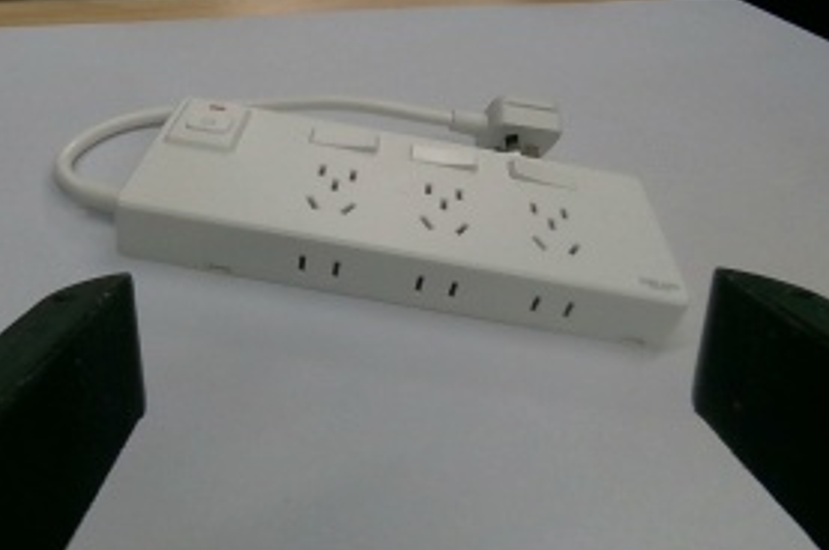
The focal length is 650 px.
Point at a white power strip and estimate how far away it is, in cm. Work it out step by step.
Location: (306, 201)
Edge pixels: (135, 172), (674, 267)
Apparent size = sqrt((674 - 135)^2 + (267 - 172)^2) = 547 px
Physical size ≈ 20.8 cm
Distance = focal length * physical size / apparent size = 650 * 20.8 / 547 = 24.7 cm
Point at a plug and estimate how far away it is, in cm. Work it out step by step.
Location: (516, 127)
Edge pixels: (452, 113), (558, 133)
Apparent size = sqrt((558 - 452)^2 + (133 - 113)^2) = 108 px
Physical size ≈ 5.2 cm
Distance = focal length * physical size / apparent size = 650 * 5.2 / 108 = 31.3 cm
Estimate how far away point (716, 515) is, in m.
0.193
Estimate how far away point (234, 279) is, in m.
0.242
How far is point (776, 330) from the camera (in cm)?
8.1
